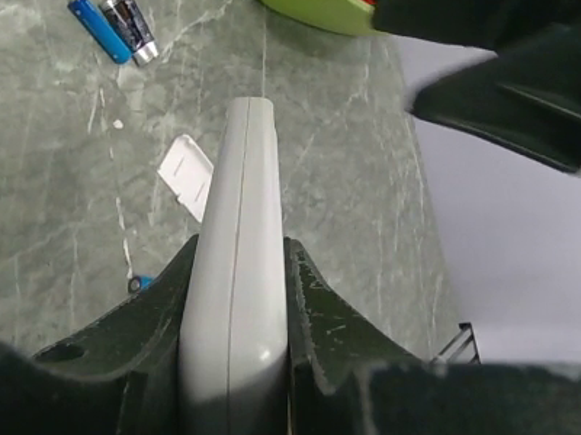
Prompt: How long would a straight line from the spot at [164, 171] to the spot at [546, 176] be in cm?
Response: 62.1

Prompt: dist the spot at [464, 108] to the spot at [575, 287] in cm?
Response: 65.1

Prompt: Is the spot at [546, 176] more remote from the camera than the spot at [464, 108]? (yes/no)
Response: yes

Prompt: Give the depth of the spot at [575, 287] relative to the camera. I need it in cm.
Response: 78.4

Prompt: How far away does the spot at [164, 171] sit from the point where this was shot in cm?
Response: 34.2

